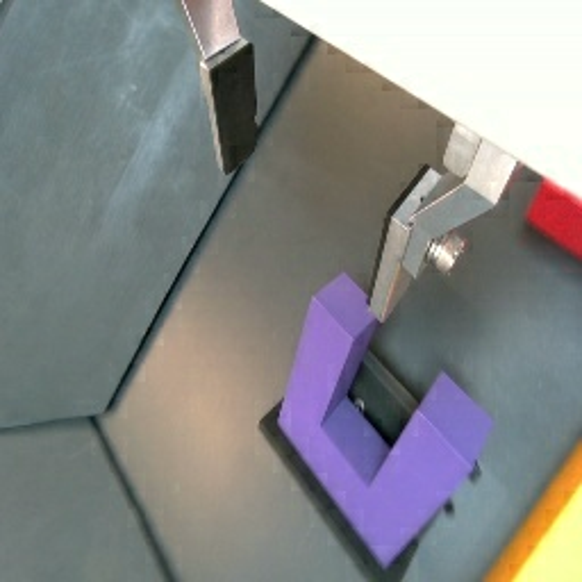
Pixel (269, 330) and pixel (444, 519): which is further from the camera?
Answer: pixel (269, 330)
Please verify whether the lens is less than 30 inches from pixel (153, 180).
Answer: Yes
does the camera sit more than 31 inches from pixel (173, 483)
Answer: No
